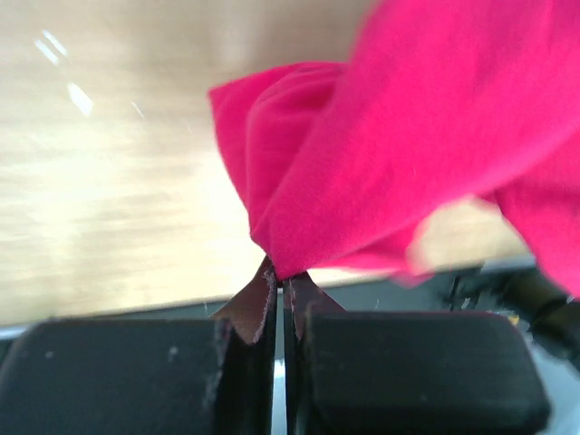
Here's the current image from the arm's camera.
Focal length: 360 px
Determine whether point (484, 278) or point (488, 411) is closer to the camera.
Point (488, 411)
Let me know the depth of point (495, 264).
19.2 inches
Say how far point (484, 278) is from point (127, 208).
17.9 inches
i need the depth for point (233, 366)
1.7 inches
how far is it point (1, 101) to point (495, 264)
23.1 inches
